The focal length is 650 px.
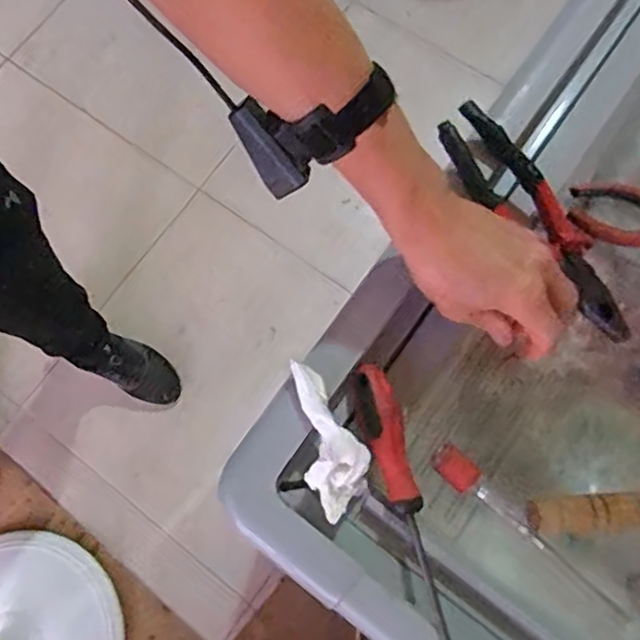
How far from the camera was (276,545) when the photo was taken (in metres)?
0.467

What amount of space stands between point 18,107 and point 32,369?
2.046ft

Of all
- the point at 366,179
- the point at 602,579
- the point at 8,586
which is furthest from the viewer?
the point at 8,586

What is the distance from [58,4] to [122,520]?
3.779 feet

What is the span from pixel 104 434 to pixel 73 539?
0.638 ft

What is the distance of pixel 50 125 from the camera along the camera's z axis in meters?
1.407

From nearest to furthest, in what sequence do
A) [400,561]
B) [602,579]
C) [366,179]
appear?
[366,179]
[400,561]
[602,579]

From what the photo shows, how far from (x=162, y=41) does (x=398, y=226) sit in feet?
3.894

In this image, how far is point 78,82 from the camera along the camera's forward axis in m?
1.408

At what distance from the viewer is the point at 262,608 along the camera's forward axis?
123.4 centimetres

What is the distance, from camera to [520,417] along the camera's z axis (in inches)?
24.58

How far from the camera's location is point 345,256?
4.402 feet

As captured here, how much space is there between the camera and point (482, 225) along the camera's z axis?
0.450 m

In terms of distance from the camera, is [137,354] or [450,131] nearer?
[450,131]

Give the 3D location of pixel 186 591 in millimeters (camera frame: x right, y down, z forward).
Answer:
(-245, 492, 1190)

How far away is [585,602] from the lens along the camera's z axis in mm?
654

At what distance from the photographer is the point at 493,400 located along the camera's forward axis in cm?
62.7

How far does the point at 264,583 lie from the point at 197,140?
922 millimetres

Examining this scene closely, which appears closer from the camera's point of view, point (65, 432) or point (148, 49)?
point (65, 432)

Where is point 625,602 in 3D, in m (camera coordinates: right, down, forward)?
(0.277, 0.257, 0.647)

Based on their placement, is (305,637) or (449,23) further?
(449,23)

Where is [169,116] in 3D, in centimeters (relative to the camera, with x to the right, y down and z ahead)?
(-34.2, -46.4, 141.7)

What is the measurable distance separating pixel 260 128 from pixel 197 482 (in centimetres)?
95.5
